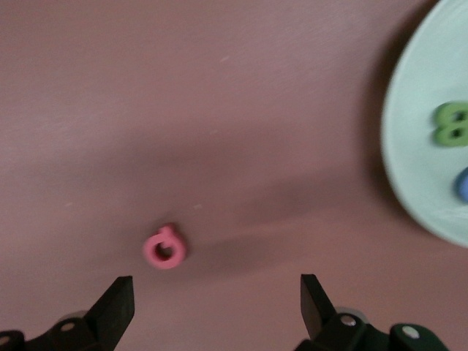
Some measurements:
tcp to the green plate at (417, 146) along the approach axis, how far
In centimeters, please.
about 5.1 cm
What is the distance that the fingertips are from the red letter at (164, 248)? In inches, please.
about 3.6 in
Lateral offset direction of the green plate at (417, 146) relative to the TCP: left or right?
right
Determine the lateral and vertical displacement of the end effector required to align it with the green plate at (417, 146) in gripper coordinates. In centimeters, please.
right by 14.5 cm, then up by 7.6 cm
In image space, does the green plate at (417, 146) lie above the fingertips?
yes
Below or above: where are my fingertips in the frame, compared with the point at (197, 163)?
below
